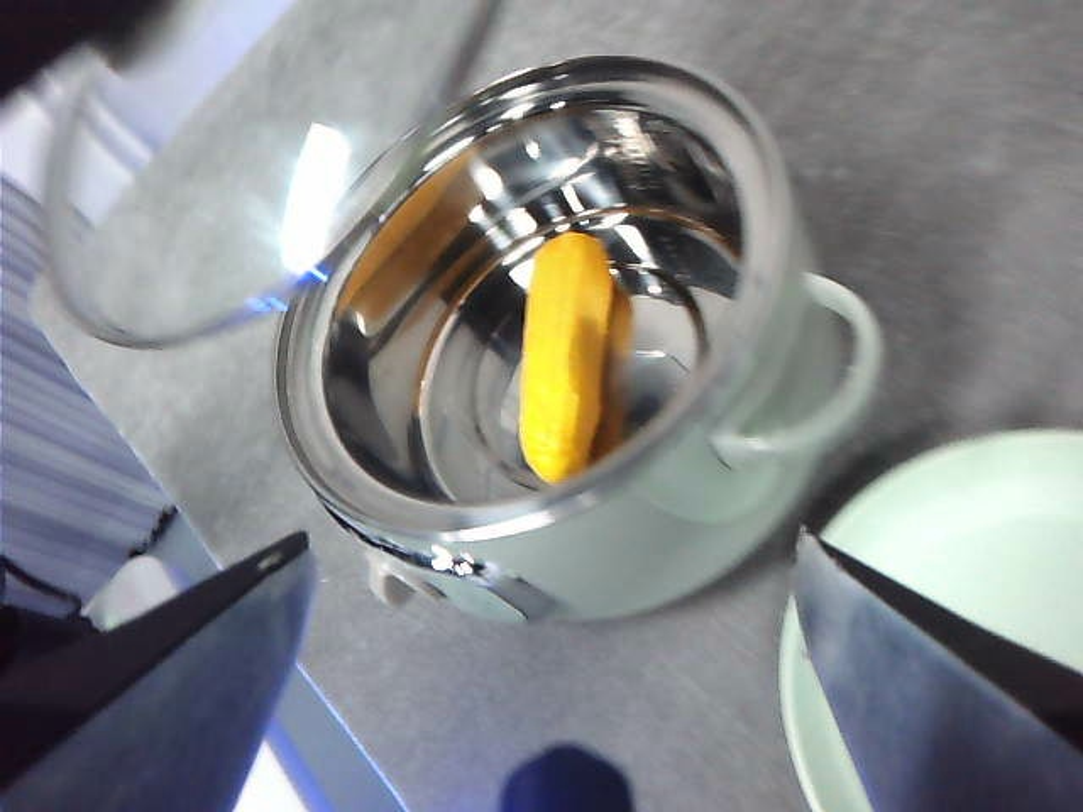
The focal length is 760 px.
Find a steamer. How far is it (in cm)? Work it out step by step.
Pixel: (660, 537)
Opposite edges: (326, 505), (796, 209)
Apparent span = sqrt((796 - 326)^2 + (505 - 209)^2) = 555 px
Physical span ≈ 21.2 cm
Depth = focal length * physical span / apparent span = 760 * 21.2 / 555 = 29.0 cm
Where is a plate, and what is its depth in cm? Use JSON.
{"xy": [948, 560], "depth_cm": 32.4}
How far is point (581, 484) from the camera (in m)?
0.26
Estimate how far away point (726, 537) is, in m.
0.32
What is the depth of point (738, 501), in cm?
30.2
